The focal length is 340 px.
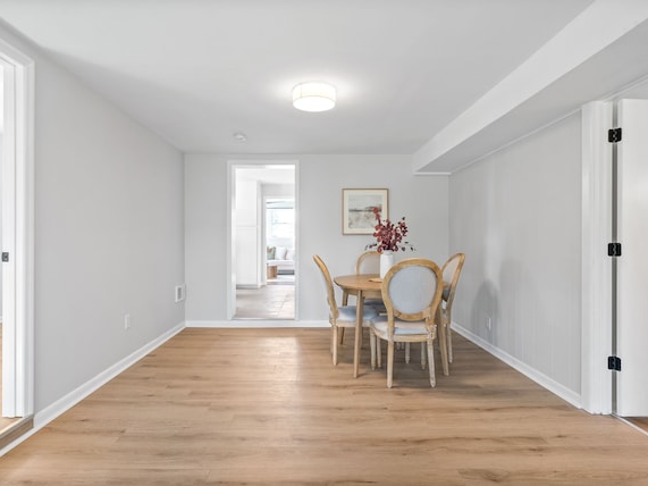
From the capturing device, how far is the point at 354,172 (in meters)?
4.60

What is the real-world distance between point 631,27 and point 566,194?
4.19 ft

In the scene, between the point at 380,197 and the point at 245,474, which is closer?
the point at 245,474

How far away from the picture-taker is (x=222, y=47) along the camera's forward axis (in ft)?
6.56

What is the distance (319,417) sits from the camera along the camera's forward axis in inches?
85.8

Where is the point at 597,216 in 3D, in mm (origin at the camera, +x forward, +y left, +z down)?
(2239, -1744, -171)

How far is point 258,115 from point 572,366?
3.20 m

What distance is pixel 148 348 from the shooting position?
3407 mm

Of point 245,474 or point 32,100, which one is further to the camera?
point 32,100

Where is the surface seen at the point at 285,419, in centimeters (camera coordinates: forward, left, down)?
(214, 25, 112)

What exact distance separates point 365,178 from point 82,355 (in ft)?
11.9

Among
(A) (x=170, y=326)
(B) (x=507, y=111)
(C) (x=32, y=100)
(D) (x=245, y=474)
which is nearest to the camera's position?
(D) (x=245, y=474)

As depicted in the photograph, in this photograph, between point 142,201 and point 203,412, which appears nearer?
point 203,412

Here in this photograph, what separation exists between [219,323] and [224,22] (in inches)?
142

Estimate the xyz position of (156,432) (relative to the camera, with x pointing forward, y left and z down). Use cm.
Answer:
(197, 100, 112)

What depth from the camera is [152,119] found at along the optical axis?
319cm

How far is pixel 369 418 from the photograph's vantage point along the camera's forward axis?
7.14ft

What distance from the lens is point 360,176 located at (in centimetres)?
461

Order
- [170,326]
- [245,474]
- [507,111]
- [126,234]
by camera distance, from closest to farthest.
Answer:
[245,474] < [507,111] < [126,234] < [170,326]

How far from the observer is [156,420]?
2.10 metres

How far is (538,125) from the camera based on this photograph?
2721 millimetres

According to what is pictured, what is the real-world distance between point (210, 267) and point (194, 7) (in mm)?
3323

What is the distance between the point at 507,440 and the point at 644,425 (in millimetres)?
923
